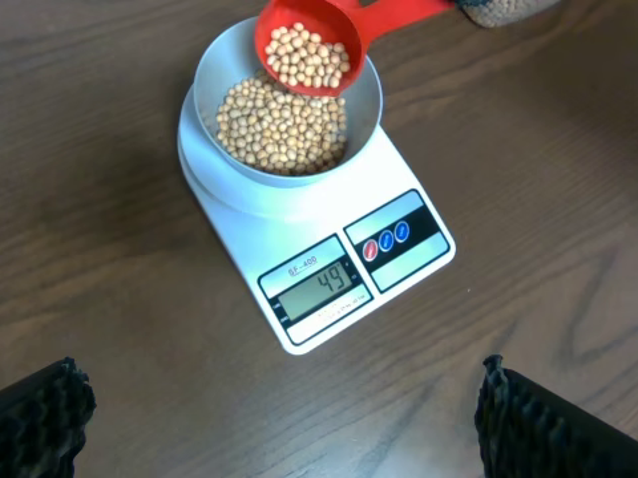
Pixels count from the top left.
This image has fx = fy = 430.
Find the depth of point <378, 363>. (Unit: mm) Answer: 320 mm
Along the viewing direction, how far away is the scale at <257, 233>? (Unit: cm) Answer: 30.6 cm
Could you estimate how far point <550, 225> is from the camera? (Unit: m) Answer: 0.374 m
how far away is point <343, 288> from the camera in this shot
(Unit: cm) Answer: 31.3 cm
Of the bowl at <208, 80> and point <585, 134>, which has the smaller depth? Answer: the bowl at <208, 80>
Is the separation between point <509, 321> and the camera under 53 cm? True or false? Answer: true
